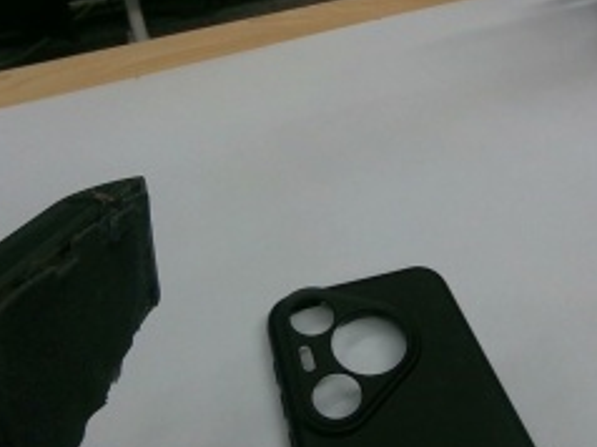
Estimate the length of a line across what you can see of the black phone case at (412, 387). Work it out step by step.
Actual span ≈ 7.5 cm
Edge pixels: (286, 412), (493, 372)
Apparent span = √((493 - 286)² + (412 - 372)²) = 211 px
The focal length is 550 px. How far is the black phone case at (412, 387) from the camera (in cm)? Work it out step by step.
Depth = focal length · actual span / apparent span = 550 · 7.5 / 211 = 19.5 cm
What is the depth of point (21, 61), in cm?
159.3
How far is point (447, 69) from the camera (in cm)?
39.4
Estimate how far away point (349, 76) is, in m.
0.381
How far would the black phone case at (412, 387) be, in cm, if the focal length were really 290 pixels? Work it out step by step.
Depth = focal length · actual span / apparent span = 290 · 7.5 / 211 = 10.3 cm
